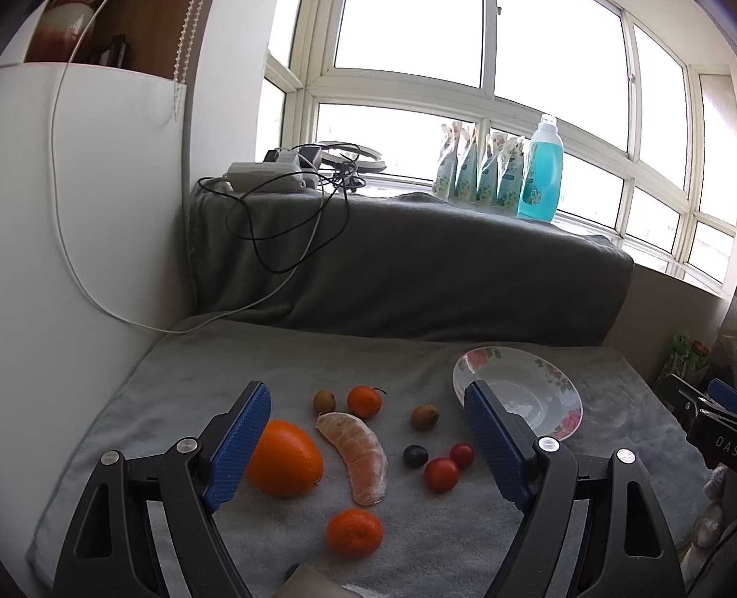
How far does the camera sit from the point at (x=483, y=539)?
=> 17.1 centimeters
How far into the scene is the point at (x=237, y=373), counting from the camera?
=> 33.7 centimeters
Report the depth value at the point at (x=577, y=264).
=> 42.2 centimeters
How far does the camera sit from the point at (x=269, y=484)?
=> 18.9 centimeters
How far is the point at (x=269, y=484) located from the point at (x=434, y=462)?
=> 14.3 centimeters
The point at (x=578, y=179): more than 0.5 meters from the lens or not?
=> Yes
